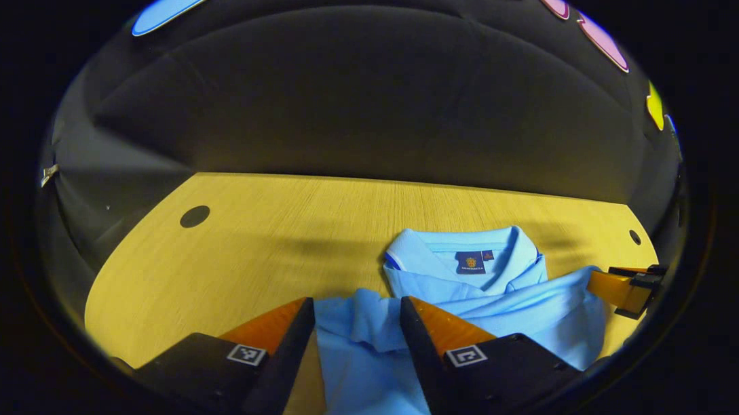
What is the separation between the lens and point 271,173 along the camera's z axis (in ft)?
1.064

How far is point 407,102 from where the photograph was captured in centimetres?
19.6

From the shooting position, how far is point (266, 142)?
259 mm

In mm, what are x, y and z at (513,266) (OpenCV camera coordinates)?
(148, 69, 180)

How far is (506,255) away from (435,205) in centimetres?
11.8

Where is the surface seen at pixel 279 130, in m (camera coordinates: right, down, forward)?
(-0.112, -0.109, 0.239)

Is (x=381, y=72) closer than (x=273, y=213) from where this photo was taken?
Yes

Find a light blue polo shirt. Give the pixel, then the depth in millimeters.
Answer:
(503, 308), 138 millimeters

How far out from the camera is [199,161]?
11.78 inches

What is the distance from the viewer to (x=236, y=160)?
0.295 metres

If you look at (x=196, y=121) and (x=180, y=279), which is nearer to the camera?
(x=180, y=279)

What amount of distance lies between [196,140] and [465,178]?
0.422 m

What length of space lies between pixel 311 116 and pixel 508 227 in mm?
276

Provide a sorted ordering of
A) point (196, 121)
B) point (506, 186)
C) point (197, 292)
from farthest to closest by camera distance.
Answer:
point (506, 186) → point (196, 121) → point (197, 292)

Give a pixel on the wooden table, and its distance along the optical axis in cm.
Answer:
(265, 247), 21.3 cm

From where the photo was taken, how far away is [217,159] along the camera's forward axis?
0.970ft

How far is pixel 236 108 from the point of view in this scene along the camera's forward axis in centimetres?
20.5

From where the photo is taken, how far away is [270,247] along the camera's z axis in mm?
213
